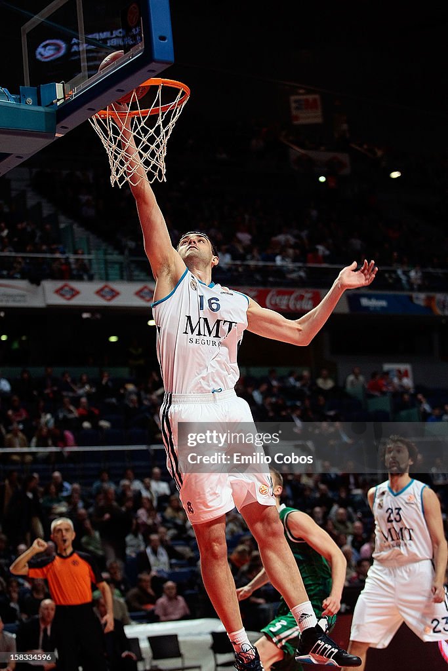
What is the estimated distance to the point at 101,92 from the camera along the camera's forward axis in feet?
15.0

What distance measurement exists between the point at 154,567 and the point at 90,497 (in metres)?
1.72

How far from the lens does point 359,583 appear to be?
38.8 feet

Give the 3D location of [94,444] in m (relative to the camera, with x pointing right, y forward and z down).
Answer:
(-2.31, 14.88, 1.95)

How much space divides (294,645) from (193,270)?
2.93m

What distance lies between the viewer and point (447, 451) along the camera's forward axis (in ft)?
52.3

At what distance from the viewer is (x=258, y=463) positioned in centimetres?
482

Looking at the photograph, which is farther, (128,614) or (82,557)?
(128,614)

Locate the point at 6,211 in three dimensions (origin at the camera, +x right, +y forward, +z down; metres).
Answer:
(-4.76, 18.20, -2.70)

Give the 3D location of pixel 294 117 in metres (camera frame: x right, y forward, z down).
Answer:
(1.96, 23.05, -6.04)

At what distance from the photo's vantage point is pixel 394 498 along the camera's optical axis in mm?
7254

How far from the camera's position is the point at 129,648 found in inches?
348

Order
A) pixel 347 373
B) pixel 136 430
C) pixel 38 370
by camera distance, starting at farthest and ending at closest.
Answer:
pixel 347 373
pixel 38 370
pixel 136 430

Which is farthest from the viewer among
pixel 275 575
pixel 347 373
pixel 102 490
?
pixel 347 373

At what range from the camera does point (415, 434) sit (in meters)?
16.6

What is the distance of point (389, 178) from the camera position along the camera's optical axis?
24.5 metres

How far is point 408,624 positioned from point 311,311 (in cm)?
304

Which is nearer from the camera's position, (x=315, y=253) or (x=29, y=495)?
(x=29, y=495)

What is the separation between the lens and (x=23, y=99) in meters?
4.87

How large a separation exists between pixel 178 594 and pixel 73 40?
8.12 m

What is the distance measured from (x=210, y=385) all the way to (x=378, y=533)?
3.14m

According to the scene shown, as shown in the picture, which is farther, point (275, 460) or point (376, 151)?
point (376, 151)

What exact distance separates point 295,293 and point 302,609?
578 inches
